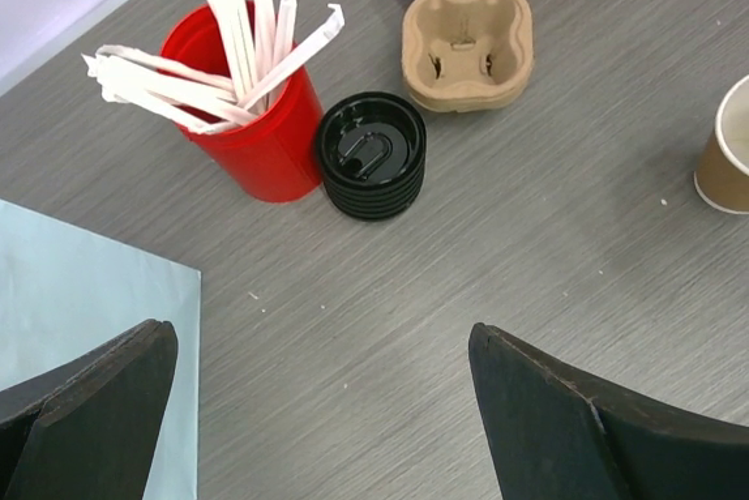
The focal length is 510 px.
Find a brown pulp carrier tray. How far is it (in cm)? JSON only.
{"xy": [466, 50], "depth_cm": 46.3}
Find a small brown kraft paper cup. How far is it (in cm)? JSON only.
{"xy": [720, 176], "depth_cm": 37.2}
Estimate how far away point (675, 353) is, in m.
0.41
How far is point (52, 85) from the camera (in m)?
0.57
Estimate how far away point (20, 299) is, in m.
0.26
